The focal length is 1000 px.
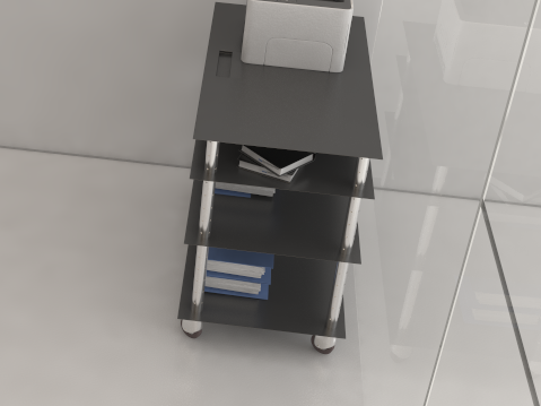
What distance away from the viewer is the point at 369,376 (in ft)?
10.9

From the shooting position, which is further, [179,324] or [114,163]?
[114,163]

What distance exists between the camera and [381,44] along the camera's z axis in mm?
3798

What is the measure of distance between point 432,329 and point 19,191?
2168mm

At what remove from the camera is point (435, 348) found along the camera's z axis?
2.43 m

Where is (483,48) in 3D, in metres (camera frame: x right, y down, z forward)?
(0.47, -0.34, 2.23)

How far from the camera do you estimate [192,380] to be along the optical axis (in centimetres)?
337

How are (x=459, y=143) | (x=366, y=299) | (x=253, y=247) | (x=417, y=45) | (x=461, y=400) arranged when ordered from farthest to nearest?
(x=366, y=299)
(x=253, y=247)
(x=417, y=45)
(x=459, y=143)
(x=461, y=400)

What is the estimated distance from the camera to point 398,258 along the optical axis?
3022 mm

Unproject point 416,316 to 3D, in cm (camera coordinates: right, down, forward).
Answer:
(37, 29, 268)

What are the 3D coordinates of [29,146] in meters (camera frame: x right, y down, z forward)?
(-1.06, -0.25, 4.33)

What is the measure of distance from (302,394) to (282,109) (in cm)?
95

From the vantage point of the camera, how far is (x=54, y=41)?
158 inches

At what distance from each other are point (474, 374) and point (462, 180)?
46 centimetres

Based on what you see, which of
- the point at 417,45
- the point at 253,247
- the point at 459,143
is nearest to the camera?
the point at 459,143

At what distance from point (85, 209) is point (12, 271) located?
470 millimetres

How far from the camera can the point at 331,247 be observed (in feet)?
10.8

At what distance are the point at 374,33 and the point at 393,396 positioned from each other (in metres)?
1.63

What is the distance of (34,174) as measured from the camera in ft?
13.8

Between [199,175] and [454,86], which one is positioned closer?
[454,86]

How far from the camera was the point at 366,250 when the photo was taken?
366cm

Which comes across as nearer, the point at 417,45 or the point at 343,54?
the point at 417,45

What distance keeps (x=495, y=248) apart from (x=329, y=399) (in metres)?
1.51
